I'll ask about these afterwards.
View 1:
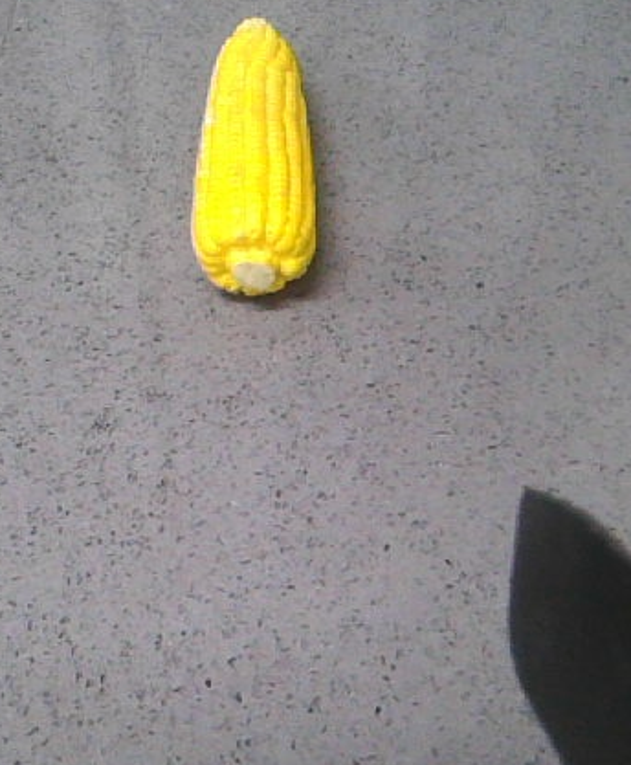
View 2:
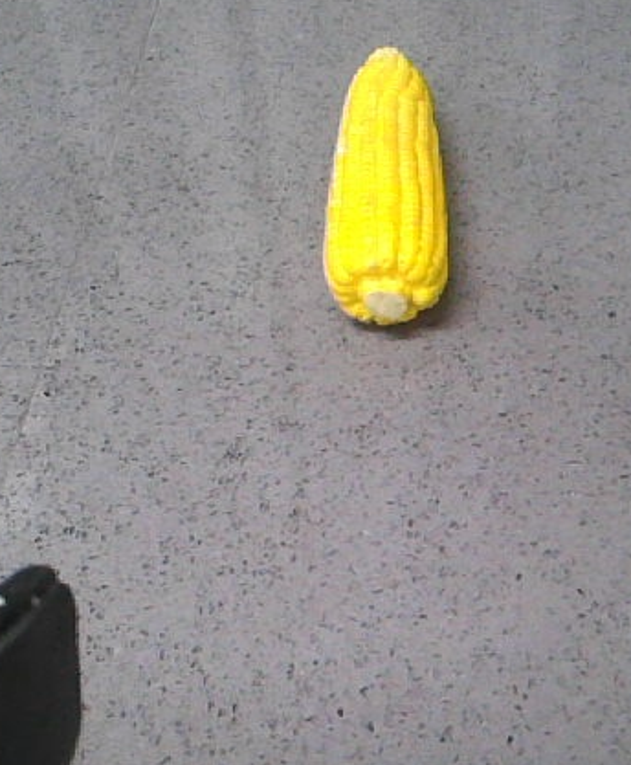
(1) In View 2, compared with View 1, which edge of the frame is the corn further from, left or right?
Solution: left
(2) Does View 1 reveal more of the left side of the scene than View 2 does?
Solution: no
